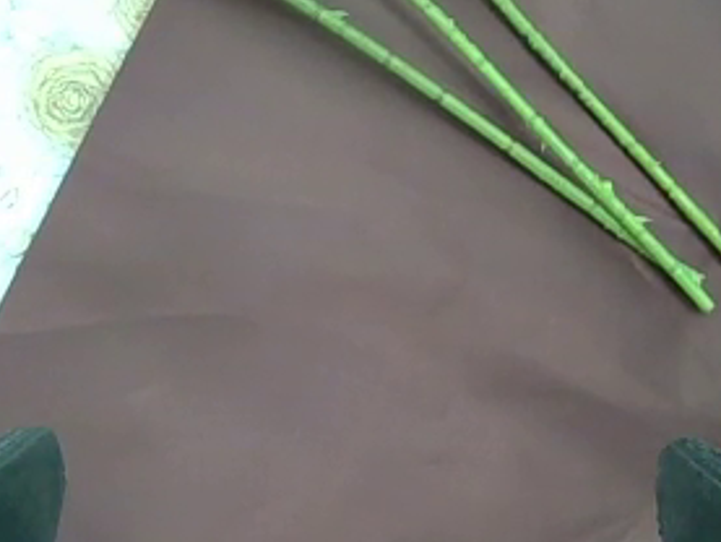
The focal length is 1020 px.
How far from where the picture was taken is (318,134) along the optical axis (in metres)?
0.353

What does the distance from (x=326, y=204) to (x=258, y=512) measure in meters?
0.107

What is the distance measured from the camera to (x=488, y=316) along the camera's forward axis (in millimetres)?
363

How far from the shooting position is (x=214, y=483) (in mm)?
340

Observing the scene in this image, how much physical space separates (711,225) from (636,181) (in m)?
0.033

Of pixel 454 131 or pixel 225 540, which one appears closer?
pixel 225 540

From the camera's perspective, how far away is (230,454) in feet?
1.120

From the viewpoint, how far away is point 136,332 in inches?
13.29

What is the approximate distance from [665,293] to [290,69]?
15.9cm

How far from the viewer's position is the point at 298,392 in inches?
13.69

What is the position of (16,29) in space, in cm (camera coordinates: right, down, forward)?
(-11.2, -7.8, 33.7)

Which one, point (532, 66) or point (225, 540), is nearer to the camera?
point (225, 540)

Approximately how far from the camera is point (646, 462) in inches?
14.72

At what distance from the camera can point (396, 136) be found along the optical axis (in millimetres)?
359

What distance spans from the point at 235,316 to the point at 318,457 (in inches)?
2.20

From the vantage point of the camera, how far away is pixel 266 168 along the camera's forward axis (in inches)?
13.74

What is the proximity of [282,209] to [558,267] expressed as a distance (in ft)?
0.334

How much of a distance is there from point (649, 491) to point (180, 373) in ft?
0.580

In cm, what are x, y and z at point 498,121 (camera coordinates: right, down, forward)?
(4.9, -5.3, 36.5)

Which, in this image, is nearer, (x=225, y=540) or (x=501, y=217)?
(x=225, y=540)

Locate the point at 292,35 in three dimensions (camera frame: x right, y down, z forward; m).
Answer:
(-0.023, -0.079, 0.352)
